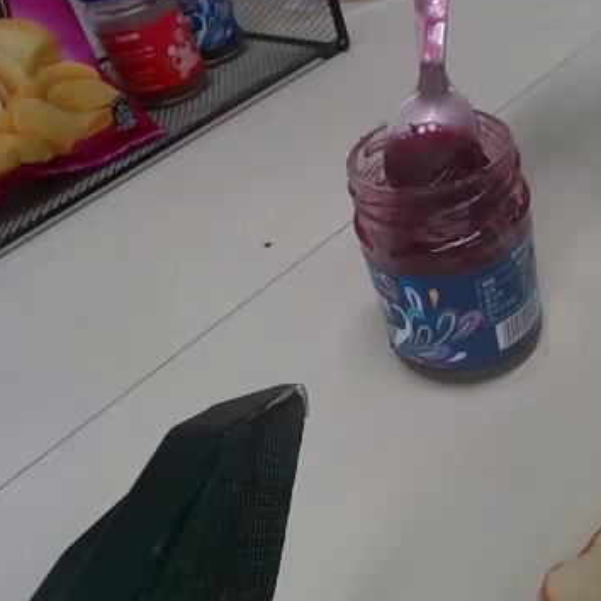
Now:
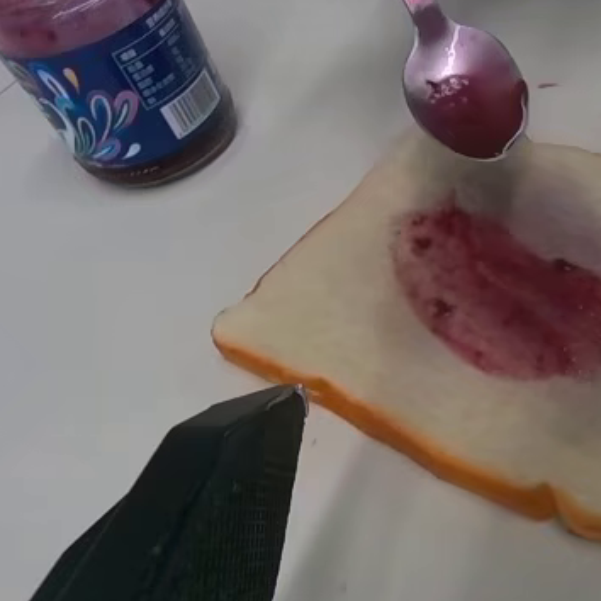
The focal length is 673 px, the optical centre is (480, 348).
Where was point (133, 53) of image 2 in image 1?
[492, 281]
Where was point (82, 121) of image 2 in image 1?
[424, 328]
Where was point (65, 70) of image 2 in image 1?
[431, 290]
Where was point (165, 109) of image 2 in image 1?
[499, 326]
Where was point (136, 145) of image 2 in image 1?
[463, 352]
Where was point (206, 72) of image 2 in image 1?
[536, 288]
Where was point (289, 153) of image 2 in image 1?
[596, 374]
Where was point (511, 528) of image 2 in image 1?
out of view
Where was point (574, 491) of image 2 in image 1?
out of view
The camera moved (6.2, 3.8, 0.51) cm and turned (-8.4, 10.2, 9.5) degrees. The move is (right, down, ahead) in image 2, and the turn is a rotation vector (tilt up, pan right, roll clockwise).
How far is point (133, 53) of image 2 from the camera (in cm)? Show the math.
Match in image 1: (492, 281)
Lens distortion: too large to triangulate
Estimated depth ~ 19.2 cm
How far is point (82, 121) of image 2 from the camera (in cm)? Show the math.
Match in image 1: (424, 328)
Lens distortion: too large to triangulate
Estimated depth ~ 20.0 cm
